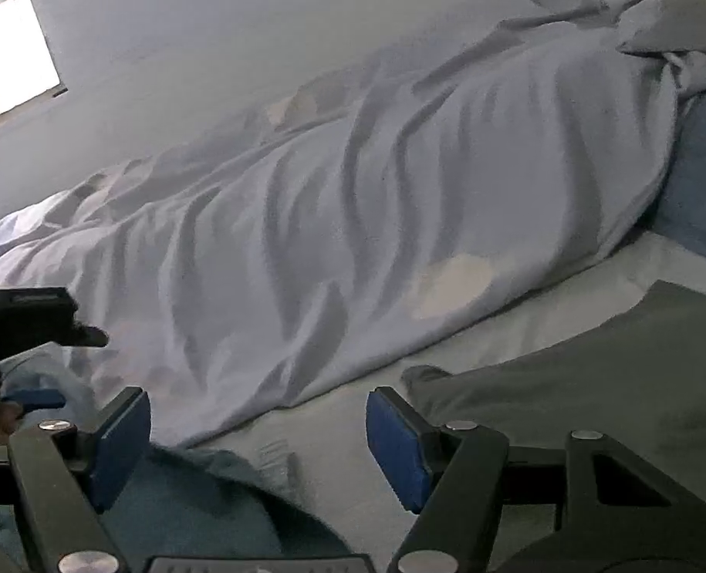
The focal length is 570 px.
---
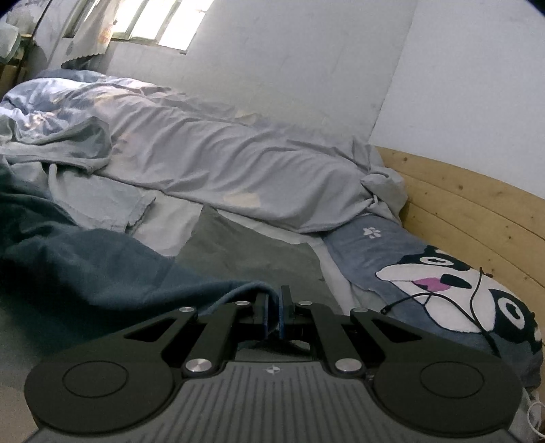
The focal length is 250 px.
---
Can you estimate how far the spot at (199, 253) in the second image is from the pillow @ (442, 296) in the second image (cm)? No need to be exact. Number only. 35
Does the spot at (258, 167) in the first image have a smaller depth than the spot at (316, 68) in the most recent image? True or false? true
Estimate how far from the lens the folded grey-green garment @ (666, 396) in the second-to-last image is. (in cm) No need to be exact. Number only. 30
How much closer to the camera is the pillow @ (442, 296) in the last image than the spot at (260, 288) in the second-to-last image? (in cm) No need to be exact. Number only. 39
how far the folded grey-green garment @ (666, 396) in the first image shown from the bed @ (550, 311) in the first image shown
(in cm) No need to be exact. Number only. 24
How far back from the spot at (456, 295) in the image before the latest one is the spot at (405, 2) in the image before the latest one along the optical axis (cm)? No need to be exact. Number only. 59
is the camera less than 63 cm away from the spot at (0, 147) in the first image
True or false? false
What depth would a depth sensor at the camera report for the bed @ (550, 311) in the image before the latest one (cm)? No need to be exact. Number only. 53
